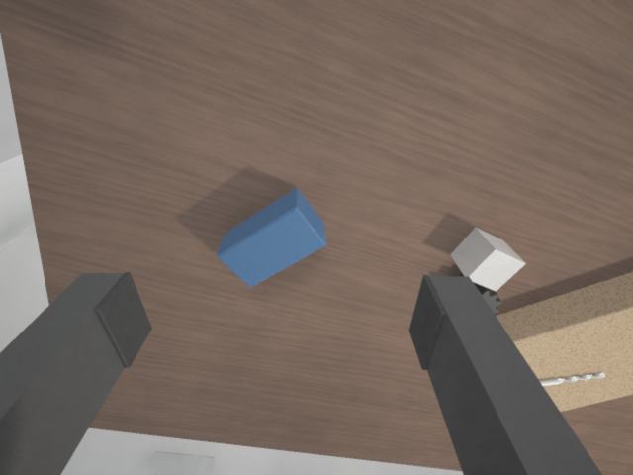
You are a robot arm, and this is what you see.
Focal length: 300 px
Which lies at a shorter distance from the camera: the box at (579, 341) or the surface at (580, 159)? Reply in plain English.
Between the box at (579, 341) and the surface at (580, 159), the one closer to the camera is the surface at (580, 159).
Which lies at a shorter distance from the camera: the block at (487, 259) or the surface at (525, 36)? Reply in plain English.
Between the block at (487, 259) and the surface at (525, 36), the one closer to the camera is the surface at (525, 36).
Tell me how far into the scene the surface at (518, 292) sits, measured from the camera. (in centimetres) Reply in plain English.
From where the picture was taken, the surface at (518, 292) is about 25.9 cm away.
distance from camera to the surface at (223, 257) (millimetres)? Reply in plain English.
The range from the camera to the surface at (223, 257) is 192 mm.
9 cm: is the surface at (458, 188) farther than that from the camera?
Yes
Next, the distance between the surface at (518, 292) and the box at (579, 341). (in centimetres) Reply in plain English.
The distance of the surface at (518, 292) from the box at (579, 341) is about 6.1 cm.
